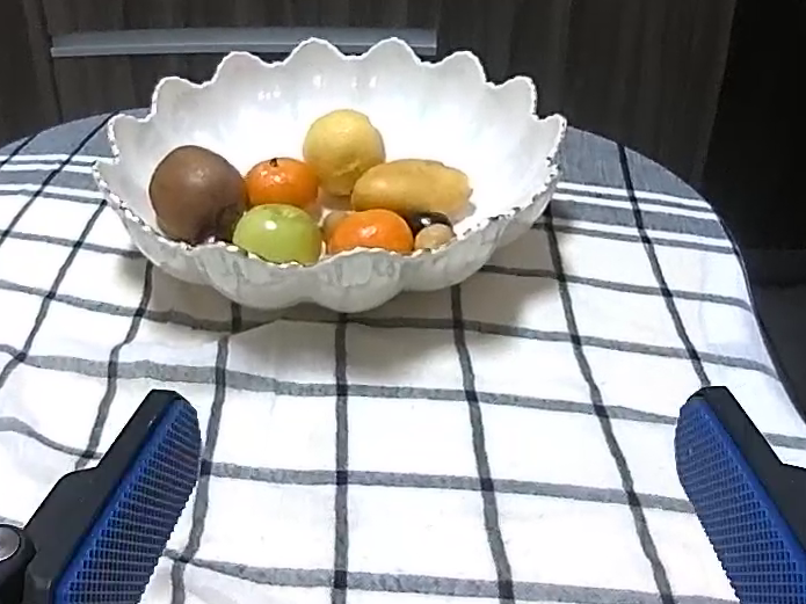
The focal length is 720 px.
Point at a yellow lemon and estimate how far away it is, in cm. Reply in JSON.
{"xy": [346, 150], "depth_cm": 43.9}
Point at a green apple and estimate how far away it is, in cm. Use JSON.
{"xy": [276, 233], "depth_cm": 36.7}
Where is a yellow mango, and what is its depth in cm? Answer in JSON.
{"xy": [412, 187], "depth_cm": 42.2}
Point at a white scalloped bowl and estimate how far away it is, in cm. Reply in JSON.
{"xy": [427, 100], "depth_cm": 53.1}
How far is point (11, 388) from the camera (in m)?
0.312
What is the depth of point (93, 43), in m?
0.961
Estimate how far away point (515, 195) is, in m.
0.434
